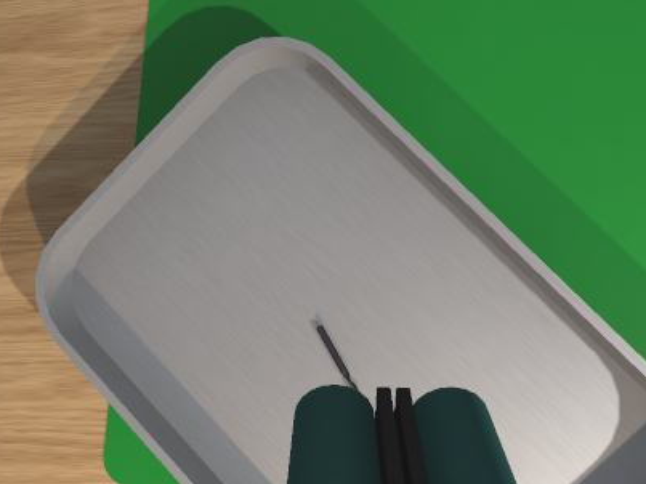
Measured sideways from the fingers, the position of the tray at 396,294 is 0.02 meters to the right.
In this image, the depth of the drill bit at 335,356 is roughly 0.25 meters.
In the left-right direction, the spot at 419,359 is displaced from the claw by 0.03 meters to the right.
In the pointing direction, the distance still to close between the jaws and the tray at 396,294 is 0.15 meters.
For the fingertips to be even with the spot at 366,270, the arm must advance 0.15 meters.
